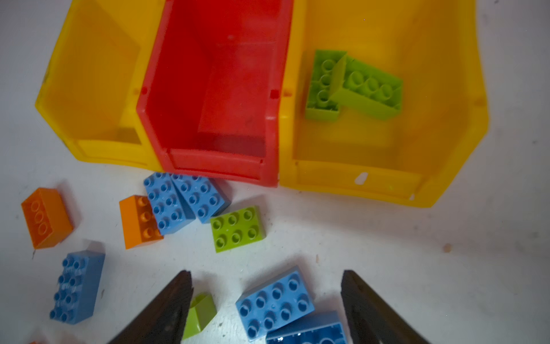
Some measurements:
left-right and up-down from the gripper's centerline to the end yellow bin at (86, 102): left by 8.8 inches and up by 2.1 inches
the green brick at (237, 228) lateral displacement from the jaws: left by 1.2 inches
forward distance from the gripper tips along the tool axis to the green brick at (237, 228): 3.3 inches
